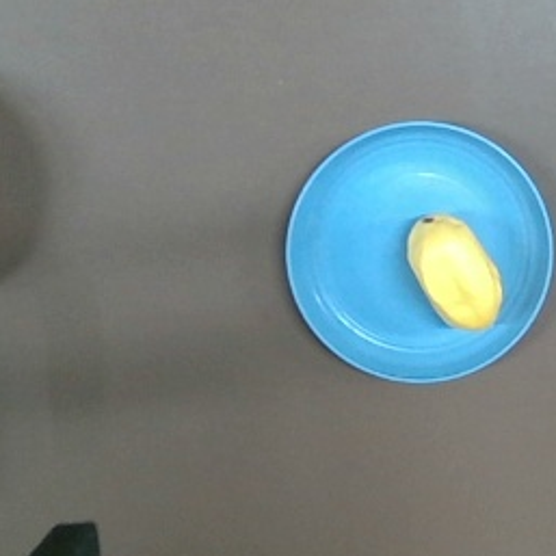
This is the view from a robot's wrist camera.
To grasp the potato, what opening width is needed in centimeters? Digits only.
5.2
Please, the length of the potato in centimeters? Digits only.
9.0
camera to the potato distance pls
In centimeters, please. Digits only.
59.1
